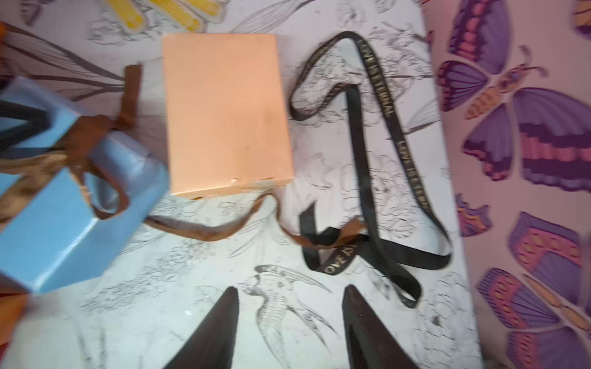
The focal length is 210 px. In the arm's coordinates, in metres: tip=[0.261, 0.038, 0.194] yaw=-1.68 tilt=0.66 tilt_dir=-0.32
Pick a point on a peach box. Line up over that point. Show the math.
Peach box: at (228, 136)
Spot straight below the gripper: (268, 248)
Offset right in the image: about -0.049 m
Offset up in the image: about 0.116 m
Image right, in the arm's axes = (cos(yaw), sin(yaw)) = (cos(-1.68), sin(-1.68)) = (-0.109, -0.994)
Image up, in the arm's axes = (-sin(yaw), cos(yaw)) = (0.994, -0.109)
Move = offset right * image right + offset up * image up = -0.049 * (-0.109, -0.994) + 0.116 * (0.994, -0.109) = (0.121, 0.036) m
Goal = tip + move = (0.261, 0.038) + (0.121, 0.036) = (0.382, 0.074) m
Length of the move = sqrt(0.121^2 + 0.036^2) = 0.126 m
Lined up to begin with (within 0.02 m)? 0.126 >= 0.02, so no
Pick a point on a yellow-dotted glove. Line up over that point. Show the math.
Yellow-dotted glove: at (191, 14)
Spot straight below the gripper: (268, 248)
Offset right in the image: about -0.117 m
Offset up in the image: about 0.301 m
Image right, in the arm's axes = (cos(yaw), sin(yaw)) = (cos(-1.68), sin(-1.68)) = (-0.109, -0.994)
Image up, in the arm's axes = (-sin(yaw), cos(yaw)) = (0.994, -0.109)
Move = offset right * image right + offset up * image up = -0.117 * (-0.109, -0.994) + 0.301 * (0.994, -0.109) = (0.312, 0.083) m
Goal = tip + move = (0.261, 0.038) + (0.312, 0.083) = (0.573, 0.121) m
Length of the move = sqrt(0.312^2 + 0.083^2) = 0.323 m
Lined up to begin with (within 0.02 m)? 0.323 >= 0.02, so no
